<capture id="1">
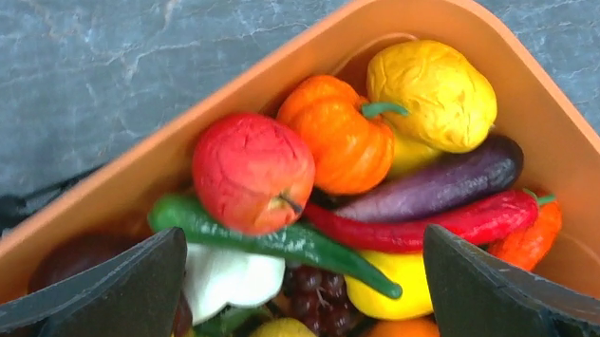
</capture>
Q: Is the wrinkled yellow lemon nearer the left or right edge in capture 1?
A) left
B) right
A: B)
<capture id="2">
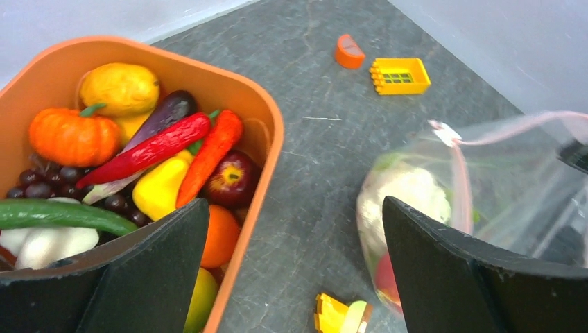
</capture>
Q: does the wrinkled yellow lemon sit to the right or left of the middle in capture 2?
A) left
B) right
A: A)
